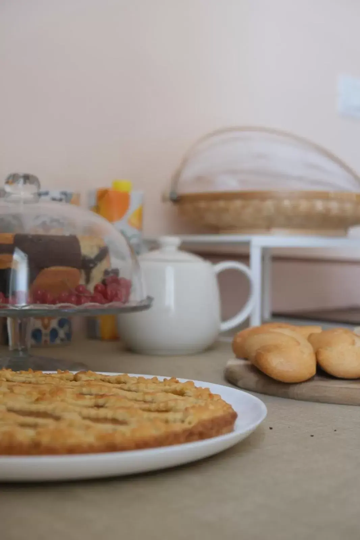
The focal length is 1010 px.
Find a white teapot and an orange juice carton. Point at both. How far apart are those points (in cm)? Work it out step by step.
White teapot: at (180, 302), depth ≈ 137.8 cm
Orange juice carton: at (124, 223), depth ≈ 150.6 cm
Gap in the image plane ≈ 14.1 cm
Depth gap = 150.6 - 137.8 = 12.8 cm
Total distance = sqrt(gap in the image plane^2 + depth gap^2) = sqrt(14.1^2 + 12.8^2) = 19.0 cm
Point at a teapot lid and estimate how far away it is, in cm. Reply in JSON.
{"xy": [169, 252], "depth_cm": 141.1}
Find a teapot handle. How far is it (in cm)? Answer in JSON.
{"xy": [250, 299], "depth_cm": 146.2}
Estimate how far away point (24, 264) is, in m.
1.14
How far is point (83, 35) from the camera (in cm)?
158.1
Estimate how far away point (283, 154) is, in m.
1.79
